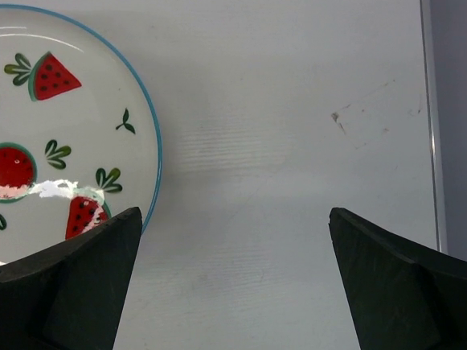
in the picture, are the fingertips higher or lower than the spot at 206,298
In the picture, the fingertips appear higher than the spot at 206,298.
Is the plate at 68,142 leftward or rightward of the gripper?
Left!
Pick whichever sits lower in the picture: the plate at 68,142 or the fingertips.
In the picture, the fingertips appear lower than the plate at 68,142.
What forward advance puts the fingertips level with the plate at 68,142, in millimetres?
77 mm more.
